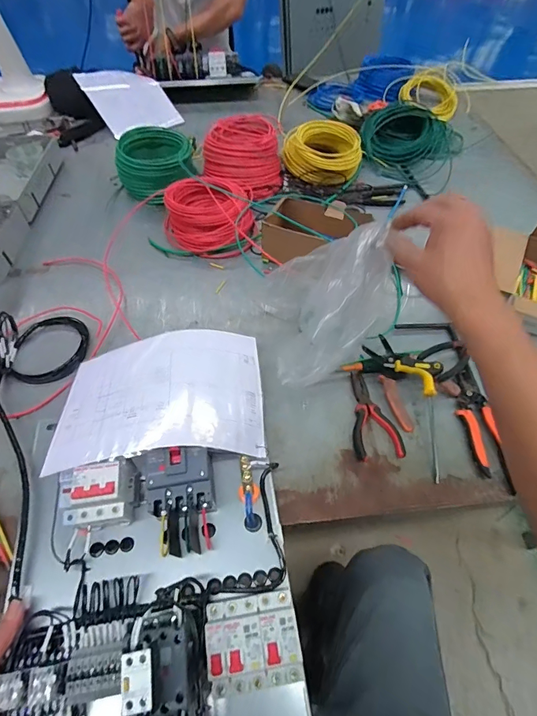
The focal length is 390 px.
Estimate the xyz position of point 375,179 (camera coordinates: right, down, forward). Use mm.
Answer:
(268, -447, 982)

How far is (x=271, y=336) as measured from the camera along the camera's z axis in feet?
2.24

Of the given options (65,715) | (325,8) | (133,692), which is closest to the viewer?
(133,692)

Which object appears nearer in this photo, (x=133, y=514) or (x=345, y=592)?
(x=133, y=514)

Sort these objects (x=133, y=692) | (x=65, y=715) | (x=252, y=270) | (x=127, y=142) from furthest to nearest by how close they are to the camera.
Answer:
1. (x=127, y=142)
2. (x=252, y=270)
3. (x=65, y=715)
4. (x=133, y=692)

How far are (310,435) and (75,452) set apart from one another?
316mm

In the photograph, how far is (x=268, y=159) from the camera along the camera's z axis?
0.92 metres

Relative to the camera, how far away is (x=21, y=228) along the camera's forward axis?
826 millimetres

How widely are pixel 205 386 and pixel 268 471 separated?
0.14m

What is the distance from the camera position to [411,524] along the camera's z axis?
3.595ft

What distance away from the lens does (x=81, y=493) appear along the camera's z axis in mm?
443

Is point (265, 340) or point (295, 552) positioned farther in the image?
point (295, 552)

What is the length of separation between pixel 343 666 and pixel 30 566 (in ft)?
1.31

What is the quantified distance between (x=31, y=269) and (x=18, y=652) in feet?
2.15

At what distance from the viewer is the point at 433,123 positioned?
97.4 centimetres

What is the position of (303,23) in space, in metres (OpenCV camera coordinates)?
(0.183, -1.748, 2.043)

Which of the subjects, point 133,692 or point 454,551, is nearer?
point 133,692

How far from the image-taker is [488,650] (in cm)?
92.5

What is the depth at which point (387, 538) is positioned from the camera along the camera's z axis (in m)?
1.10

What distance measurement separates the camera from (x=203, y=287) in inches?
29.85

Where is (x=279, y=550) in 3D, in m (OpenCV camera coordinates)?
(0.013, 0.231, 0.469)

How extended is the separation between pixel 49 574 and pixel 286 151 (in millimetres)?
962

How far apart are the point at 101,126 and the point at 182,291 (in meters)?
0.71
